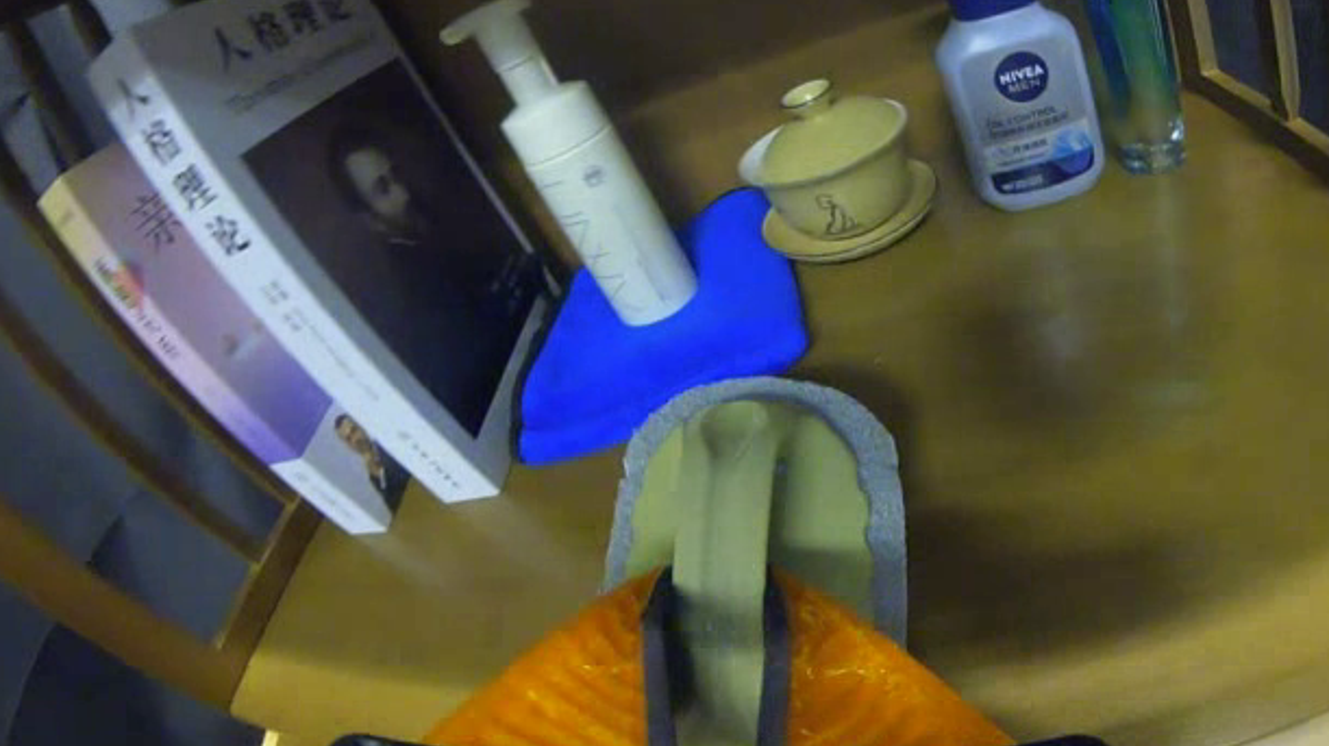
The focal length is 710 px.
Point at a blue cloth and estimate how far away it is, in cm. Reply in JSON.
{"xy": [616, 366], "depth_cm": 29.4}
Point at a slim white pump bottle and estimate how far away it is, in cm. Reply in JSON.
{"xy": [557, 131], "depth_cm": 28.1}
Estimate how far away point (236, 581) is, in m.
0.26
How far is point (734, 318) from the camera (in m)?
0.29
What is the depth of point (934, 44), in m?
0.34
